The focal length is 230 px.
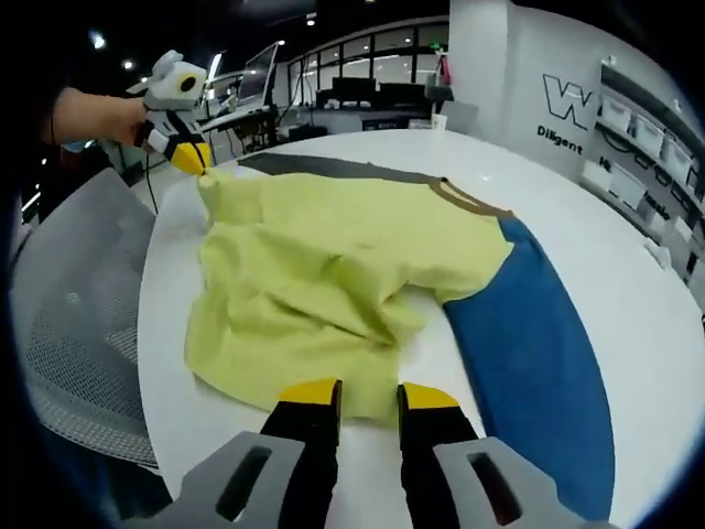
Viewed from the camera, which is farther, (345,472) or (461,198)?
(461,198)

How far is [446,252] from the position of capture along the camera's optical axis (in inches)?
8.10

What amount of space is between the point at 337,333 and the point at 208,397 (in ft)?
0.317

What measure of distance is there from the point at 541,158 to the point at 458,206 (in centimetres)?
250.7

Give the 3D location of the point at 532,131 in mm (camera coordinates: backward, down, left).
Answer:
(-1612, -1510, -1749)

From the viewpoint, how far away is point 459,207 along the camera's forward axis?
0.275 metres

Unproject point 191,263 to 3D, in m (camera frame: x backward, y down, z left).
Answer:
(-0.199, -0.013, 0.186)

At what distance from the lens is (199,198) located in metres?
0.329

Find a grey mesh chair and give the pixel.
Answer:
(77,331)

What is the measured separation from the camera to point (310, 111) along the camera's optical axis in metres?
2.309

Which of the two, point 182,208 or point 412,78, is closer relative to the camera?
point 182,208

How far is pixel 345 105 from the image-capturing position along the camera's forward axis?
227.4 centimetres

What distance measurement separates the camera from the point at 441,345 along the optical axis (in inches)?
5.59

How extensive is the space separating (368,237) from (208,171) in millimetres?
198

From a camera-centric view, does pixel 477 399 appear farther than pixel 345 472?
Yes

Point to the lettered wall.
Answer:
[573, 99]

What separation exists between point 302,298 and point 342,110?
2.509m

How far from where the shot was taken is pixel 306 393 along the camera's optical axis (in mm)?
91

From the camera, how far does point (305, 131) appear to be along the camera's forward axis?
7.632ft
